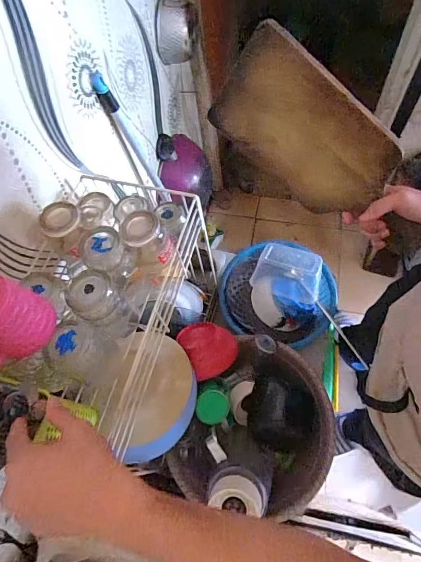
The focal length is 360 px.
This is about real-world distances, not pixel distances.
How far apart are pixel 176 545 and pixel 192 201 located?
44.7 cm

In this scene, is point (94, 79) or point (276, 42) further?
point (94, 79)

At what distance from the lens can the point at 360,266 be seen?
1.509 metres

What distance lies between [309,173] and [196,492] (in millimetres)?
609

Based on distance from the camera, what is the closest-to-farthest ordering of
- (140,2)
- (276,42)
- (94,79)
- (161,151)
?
(276,42)
(94,79)
(140,2)
(161,151)

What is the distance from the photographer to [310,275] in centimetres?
84.3

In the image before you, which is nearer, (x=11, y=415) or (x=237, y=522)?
(x=237, y=522)

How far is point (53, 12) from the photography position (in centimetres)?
53.4

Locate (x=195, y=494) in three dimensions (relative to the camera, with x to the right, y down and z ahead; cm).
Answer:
(-2.4, 39.5, 70.4)

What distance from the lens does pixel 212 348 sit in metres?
0.753

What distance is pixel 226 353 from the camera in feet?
2.448

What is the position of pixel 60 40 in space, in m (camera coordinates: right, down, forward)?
(-0.239, -0.389, 0.564)

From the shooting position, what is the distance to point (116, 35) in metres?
0.704

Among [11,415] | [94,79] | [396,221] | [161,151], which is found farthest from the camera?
[161,151]

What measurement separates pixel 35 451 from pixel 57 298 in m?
0.243

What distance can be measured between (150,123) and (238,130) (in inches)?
20.49

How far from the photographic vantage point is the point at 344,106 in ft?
1.278

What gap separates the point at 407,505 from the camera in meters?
1.176

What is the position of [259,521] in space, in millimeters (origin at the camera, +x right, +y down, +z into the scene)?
(47, 217, 342)

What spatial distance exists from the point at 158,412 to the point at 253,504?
0.713ft

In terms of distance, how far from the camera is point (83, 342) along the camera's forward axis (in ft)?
1.667

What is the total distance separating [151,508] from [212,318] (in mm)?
601

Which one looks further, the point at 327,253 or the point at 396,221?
the point at 327,253
